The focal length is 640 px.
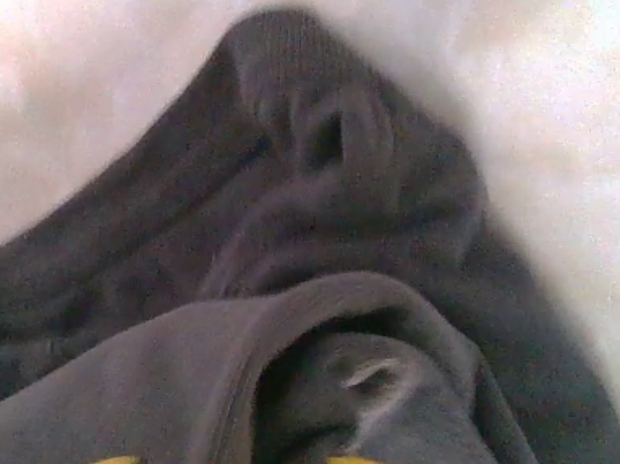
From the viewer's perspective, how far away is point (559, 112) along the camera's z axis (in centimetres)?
13.4

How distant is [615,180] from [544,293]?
0.096ft

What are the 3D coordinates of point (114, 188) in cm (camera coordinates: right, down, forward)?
(-5.9, -1.3, 18.7)

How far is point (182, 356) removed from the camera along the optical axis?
0.369 ft

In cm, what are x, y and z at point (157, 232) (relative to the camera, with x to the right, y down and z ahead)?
(-4.5, 0.0, 18.5)

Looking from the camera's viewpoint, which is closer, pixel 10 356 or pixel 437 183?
pixel 437 183

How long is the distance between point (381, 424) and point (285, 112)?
71 millimetres

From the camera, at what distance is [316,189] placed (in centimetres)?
13.8

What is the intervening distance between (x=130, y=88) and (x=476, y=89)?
9.2 centimetres

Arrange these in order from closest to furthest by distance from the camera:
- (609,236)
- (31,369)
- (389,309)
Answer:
(389,309), (609,236), (31,369)

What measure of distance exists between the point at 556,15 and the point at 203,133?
0.09 meters

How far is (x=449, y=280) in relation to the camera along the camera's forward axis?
137mm

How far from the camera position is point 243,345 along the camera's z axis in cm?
9.6

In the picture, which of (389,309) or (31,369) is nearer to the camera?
(389,309)

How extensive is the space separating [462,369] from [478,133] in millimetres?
50

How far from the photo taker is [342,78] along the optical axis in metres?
0.14

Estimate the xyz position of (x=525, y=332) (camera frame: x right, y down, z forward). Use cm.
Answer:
(4.6, 2.2, 14.2)

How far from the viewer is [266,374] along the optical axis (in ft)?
0.34

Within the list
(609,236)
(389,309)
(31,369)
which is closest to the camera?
(389,309)

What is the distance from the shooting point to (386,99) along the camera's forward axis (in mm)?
139

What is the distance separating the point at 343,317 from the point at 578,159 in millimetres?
61

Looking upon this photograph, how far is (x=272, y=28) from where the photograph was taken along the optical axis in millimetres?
146
